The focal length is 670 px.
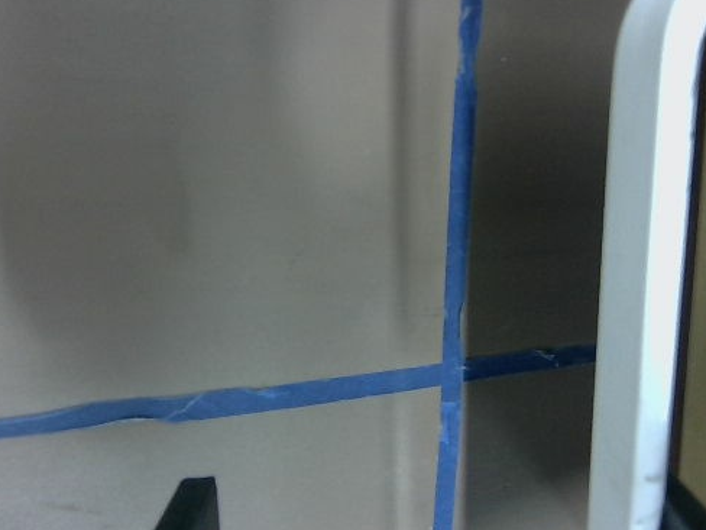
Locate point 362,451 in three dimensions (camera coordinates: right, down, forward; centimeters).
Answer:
(0.4, 7.8, 28.3)

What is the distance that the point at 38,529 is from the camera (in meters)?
0.241

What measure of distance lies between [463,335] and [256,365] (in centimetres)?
9.1

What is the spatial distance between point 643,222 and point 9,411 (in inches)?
8.19

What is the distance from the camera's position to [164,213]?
235 mm

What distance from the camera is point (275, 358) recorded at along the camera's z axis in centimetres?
26.1

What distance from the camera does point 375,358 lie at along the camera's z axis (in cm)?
27.7

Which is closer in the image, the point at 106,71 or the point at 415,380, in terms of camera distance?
the point at 106,71

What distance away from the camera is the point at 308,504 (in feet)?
0.914

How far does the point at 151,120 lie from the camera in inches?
8.96

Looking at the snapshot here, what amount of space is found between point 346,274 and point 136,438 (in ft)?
0.322

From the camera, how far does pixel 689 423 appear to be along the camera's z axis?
16.6 centimetres

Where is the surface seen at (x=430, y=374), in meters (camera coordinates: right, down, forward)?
(0.033, 0.047, 0.288)

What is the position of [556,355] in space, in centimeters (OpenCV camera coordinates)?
(9.5, 4.2, 31.2)

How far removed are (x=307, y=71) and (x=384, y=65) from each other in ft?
0.102

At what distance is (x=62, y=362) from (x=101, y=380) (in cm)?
1.4

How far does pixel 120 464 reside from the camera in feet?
0.811

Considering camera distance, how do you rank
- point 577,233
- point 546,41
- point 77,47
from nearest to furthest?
point 77,47 → point 546,41 → point 577,233

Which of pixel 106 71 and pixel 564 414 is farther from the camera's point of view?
pixel 564 414

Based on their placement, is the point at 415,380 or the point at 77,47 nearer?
the point at 77,47

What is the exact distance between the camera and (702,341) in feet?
0.531

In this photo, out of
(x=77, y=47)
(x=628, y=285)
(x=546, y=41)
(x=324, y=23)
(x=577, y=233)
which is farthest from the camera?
(x=577, y=233)
